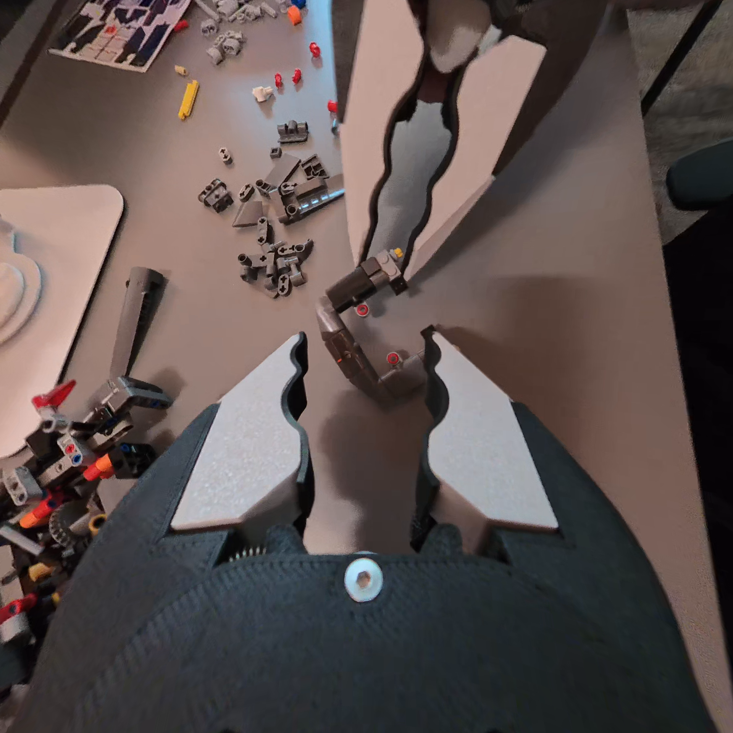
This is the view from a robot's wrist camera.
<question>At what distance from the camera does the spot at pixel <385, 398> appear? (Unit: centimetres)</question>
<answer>Around 17 cm.</answer>
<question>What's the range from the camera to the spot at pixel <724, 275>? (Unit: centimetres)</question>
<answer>19 cm from the camera.</answer>
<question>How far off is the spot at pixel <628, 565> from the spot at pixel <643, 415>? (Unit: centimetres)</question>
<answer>Best guess: 14 cm.</answer>
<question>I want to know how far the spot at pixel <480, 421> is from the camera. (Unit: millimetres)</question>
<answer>84 mm.</answer>
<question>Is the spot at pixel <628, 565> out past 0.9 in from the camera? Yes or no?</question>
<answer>yes</answer>
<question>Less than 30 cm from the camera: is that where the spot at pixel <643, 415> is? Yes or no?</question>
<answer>yes</answer>
